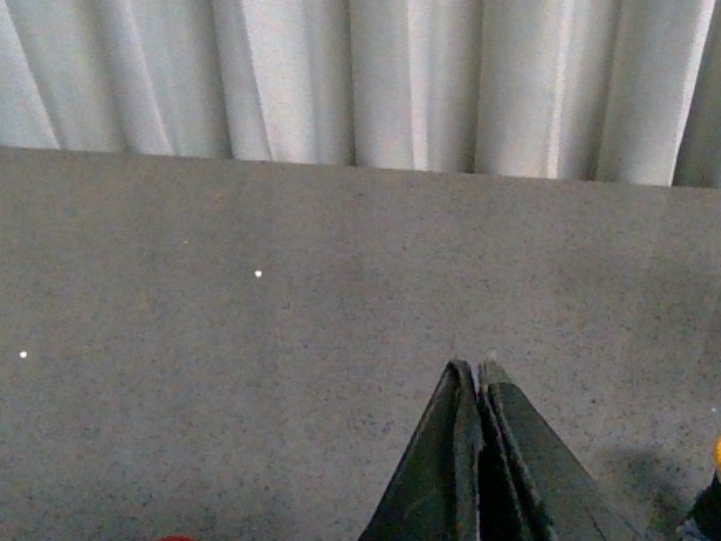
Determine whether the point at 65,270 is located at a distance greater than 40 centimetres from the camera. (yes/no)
Yes.
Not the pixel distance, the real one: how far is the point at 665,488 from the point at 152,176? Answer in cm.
57.3 centimetres.
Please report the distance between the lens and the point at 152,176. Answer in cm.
71.5 centimetres.
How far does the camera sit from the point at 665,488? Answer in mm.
357 millimetres.
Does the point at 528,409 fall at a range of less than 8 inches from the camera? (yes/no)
Yes.
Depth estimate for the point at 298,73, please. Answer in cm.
66.7 centimetres.
